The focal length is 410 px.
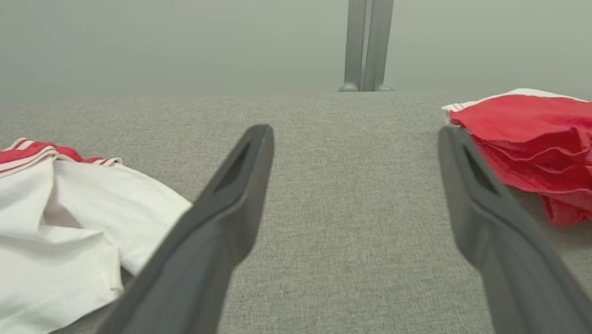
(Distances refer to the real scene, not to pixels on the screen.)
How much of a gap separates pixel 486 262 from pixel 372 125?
31.8 cm

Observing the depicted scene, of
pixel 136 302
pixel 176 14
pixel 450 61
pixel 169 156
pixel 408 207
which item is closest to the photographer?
pixel 136 302

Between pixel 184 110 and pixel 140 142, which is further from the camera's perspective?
pixel 184 110

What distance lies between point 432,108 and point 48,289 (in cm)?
35.3

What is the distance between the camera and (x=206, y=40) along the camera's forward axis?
2.336ft

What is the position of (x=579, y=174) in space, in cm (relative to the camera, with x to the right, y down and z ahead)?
(17.7, 0.5, 24.0)

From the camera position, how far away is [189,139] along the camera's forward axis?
0.368 meters

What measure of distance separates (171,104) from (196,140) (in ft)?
0.304

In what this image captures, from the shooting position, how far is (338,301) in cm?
23.6

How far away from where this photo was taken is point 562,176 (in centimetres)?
24.4

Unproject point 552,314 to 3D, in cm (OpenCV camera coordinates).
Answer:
(3.8, 2.2, 6.0)

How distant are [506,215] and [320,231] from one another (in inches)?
8.02

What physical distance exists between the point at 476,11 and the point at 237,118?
0.530 metres

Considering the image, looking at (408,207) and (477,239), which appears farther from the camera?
(408,207)

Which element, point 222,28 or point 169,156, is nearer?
point 169,156

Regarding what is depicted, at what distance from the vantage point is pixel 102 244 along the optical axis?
24.0 cm

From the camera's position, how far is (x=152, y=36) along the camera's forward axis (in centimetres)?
70.3

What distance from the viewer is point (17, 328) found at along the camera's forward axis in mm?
224

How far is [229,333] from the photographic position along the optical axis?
22.5cm

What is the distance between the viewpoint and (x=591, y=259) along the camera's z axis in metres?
0.251

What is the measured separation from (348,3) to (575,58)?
48.3 centimetres

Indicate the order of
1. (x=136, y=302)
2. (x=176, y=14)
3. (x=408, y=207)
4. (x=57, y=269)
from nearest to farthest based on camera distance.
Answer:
(x=136, y=302), (x=57, y=269), (x=408, y=207), (x=176, y=14)

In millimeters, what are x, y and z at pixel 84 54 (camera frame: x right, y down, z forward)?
(-356, -192, 717)
